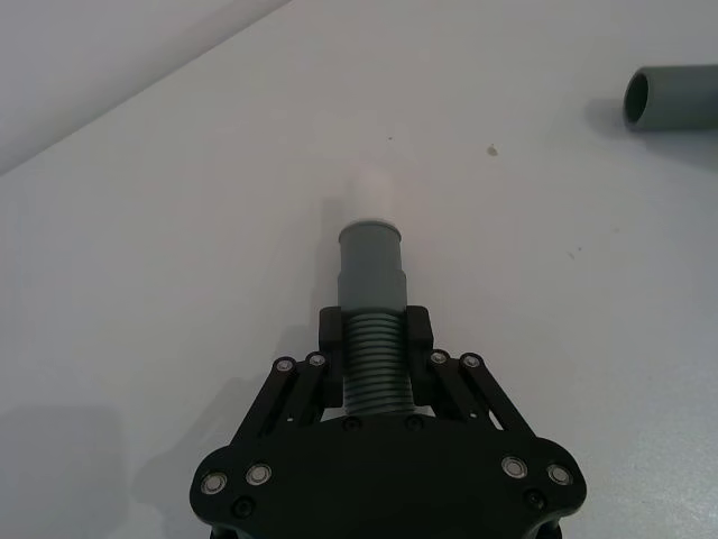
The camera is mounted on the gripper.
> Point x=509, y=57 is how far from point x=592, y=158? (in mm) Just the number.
84
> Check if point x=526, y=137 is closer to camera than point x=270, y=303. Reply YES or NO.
NO.
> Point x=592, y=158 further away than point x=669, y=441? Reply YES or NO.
YES.
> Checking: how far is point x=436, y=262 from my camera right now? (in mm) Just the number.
191
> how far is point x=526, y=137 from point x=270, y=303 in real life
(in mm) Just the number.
152
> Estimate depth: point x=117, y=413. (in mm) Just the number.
176
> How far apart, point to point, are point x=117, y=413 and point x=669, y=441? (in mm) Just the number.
206
